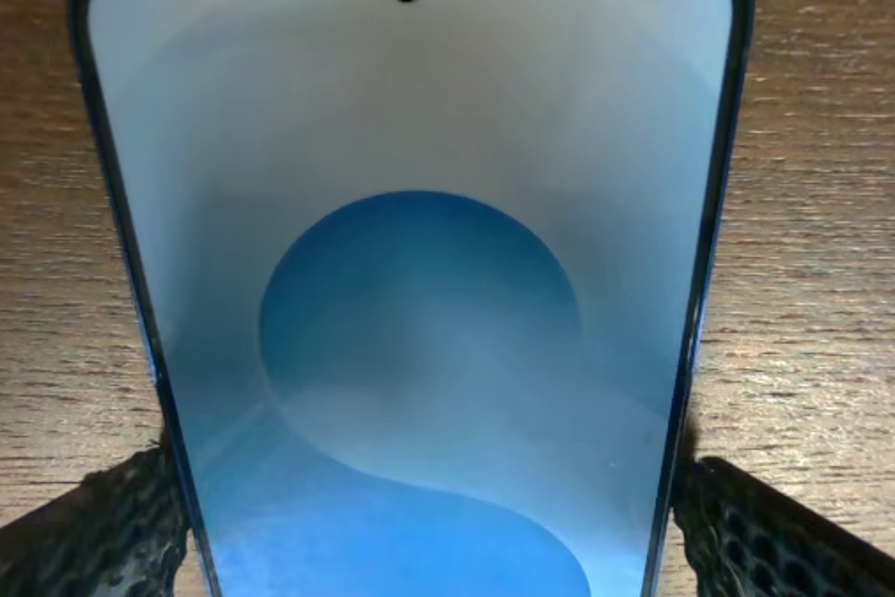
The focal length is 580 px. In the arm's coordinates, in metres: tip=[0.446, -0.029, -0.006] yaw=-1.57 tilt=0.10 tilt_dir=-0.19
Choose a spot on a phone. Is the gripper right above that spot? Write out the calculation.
Phone: at (415, 137)
Going straight down, the gripper lands at: (440, 482)
Offset right in the picture ≈ -0.003 m
Offset up in the picture ≈ 0.057 m
Picture right, in the arm's axes = (cos(yaw), sin(yaw)) = (cos(-1.57), sin(-1.57)) = (0.001, -1.000)
Picture up, in the arm's axes = (-sin(yaw), cos(yaw)) = (1.000, 0.001)
Move = offset right × picture right + offset up × picture up = -0.003 × (0.001, -1.000) + 0.057 × (1.000, 0.001) = (0.057, 0.003) m
Target = tip + move = (0.446, -0.029) + (0.057, 0.003) = (0.503, -0.026) m
Distance to move = √(0.057² + 0.003²) = 0.057 m
Lined up (within 0.02 m)? 0.057 ≥ 0.02, so no
